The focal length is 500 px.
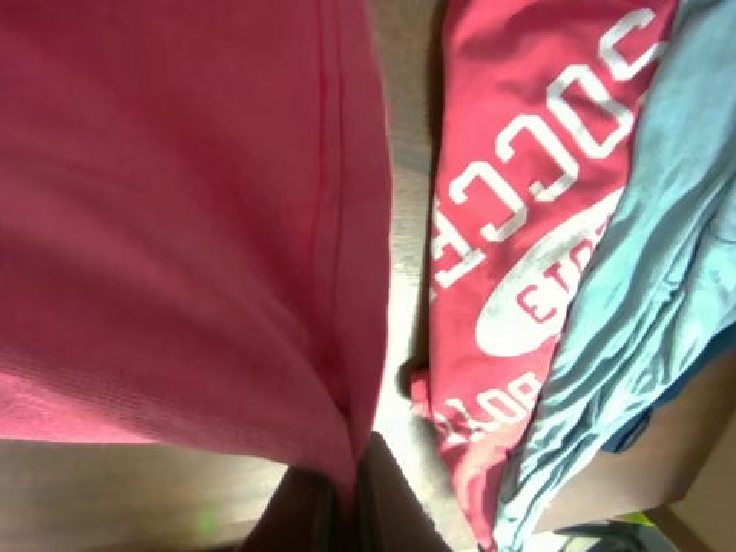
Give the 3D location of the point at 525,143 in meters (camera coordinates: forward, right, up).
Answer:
(0.280, 0.087, 0.073)

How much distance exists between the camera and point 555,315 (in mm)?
314

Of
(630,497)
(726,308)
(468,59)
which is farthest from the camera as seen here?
(630,497)

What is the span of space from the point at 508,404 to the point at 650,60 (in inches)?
8.59

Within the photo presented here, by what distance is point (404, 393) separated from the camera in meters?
0.373

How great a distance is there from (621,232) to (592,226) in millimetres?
20

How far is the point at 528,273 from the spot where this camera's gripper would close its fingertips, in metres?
0.235

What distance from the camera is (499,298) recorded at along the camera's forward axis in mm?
312

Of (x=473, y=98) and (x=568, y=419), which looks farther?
(x=568, y=419)

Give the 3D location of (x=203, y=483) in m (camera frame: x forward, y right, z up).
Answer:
(0.345, -0.117, -0.147)

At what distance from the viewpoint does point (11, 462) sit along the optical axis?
28.7 cm

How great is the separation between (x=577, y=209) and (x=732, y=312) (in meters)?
0.200

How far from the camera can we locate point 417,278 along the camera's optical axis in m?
0.330

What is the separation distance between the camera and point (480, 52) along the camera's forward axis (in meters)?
0.258

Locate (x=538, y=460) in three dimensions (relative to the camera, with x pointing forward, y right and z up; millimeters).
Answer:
(371, 125, -135)

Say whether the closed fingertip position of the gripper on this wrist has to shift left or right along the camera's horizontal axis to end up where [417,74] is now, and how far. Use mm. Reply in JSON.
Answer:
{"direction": "right", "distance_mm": 32}

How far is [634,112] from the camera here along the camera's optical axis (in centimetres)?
27.0

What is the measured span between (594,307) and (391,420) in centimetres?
16.4

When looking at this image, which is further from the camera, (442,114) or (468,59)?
(442,114)

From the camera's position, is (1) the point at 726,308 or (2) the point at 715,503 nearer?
(1) the point at 726,308

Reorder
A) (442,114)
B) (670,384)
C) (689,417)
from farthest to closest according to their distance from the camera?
(689,417) → (670,384) → (442,114)

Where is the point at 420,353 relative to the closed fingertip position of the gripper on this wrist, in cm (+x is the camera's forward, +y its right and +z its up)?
(26.5, 4.3, -2.1)

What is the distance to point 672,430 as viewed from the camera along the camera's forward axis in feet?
1.730

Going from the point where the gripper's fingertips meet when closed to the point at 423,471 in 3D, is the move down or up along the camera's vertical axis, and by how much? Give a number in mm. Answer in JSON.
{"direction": "down", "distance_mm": 130}

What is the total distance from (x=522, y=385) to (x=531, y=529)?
14.1 cm

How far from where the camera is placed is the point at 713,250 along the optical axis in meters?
0.305

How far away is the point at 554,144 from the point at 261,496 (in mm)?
313
